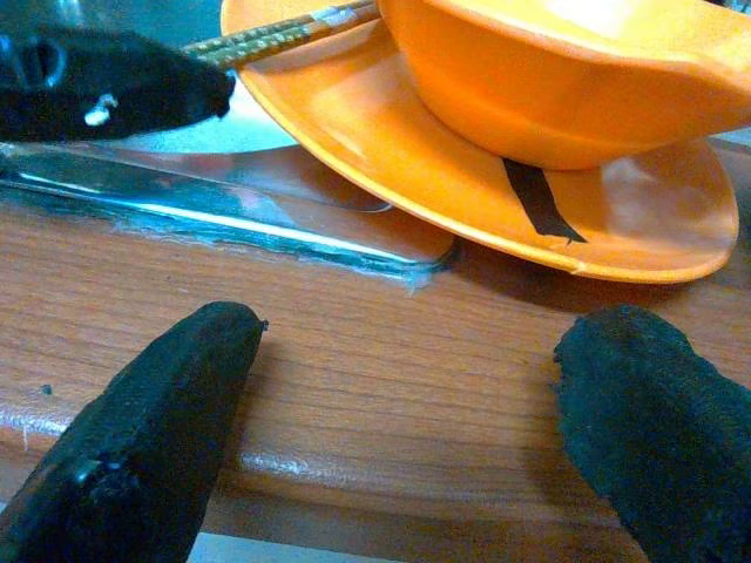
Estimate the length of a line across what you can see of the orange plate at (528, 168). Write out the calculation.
Physical size ≈ 17.3 cm
Endpoints: (251, 65), (732, 244)
Apparent size = √((732 - 251)² + (244 - 65)²) = 513 px
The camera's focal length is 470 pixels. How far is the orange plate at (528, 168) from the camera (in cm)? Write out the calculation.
Depth = focal length × physical size / apparent size = 470 × 17.3 / 513 = 15.8 cm
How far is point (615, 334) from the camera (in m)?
0.08
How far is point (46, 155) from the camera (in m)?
0.14
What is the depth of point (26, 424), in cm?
9.5
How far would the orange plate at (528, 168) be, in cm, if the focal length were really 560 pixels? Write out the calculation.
Depth = focal length × physical size / apparent size = 560 × 17.3 / 513 = 18.9 cm
